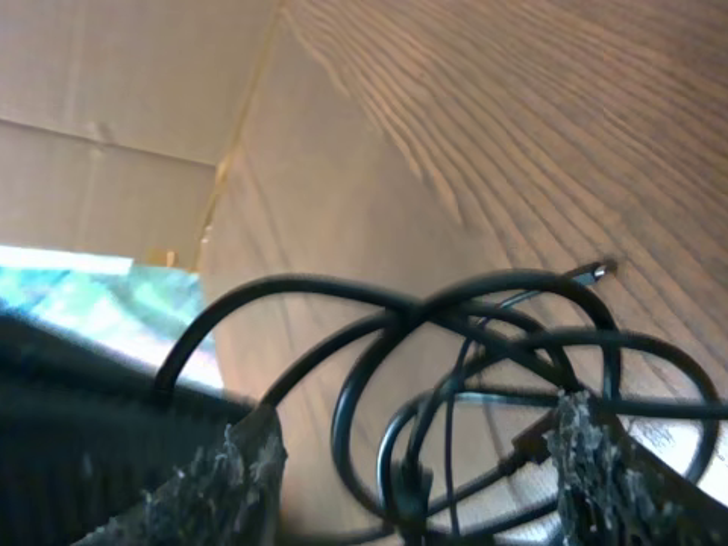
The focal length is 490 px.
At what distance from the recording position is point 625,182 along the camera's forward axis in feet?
0.766

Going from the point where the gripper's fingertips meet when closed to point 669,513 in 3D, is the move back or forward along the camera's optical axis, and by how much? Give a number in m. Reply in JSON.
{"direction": "back", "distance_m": 0.040}

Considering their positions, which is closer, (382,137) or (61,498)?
(61,498)

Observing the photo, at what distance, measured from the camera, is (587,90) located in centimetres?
25.6

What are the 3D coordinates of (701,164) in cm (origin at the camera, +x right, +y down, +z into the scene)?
(14.9, -4.8, 20.4)

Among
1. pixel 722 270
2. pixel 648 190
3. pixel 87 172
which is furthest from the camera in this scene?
pixel 87 172

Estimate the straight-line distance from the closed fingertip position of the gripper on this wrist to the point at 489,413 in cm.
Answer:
21.8

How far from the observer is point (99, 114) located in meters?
0.696

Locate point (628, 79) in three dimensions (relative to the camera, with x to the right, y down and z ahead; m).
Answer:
(0.134, -0.098, 0.237)

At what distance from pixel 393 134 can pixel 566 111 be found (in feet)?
0.563

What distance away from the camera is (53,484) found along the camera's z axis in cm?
10.2

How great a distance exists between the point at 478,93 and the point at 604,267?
6.17 inches

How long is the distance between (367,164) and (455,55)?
0.126 m

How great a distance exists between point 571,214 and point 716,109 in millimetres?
81

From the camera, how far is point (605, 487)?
0.066 meters

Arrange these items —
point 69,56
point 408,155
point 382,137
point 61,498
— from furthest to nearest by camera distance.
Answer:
1. point 69,56
2. point 382,137
3. point 408,155
4. point 61,498

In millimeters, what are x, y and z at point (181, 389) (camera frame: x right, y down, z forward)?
(-44, 28, 123)

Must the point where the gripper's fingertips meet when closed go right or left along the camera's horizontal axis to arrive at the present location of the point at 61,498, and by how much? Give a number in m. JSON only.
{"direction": "left", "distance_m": 0.068}

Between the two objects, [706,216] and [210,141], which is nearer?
[706,216]

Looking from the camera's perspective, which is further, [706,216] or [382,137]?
[382,137]

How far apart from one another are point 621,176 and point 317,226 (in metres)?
0.329

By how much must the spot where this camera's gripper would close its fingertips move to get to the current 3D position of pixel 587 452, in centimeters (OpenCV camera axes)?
(2.7, -0.6, -2.0)

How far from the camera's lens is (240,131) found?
2.518ft

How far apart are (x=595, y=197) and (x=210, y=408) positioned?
21.3 cm

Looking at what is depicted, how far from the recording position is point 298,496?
0.493 meters

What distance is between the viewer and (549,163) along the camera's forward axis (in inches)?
10.76

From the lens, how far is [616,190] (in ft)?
0.778
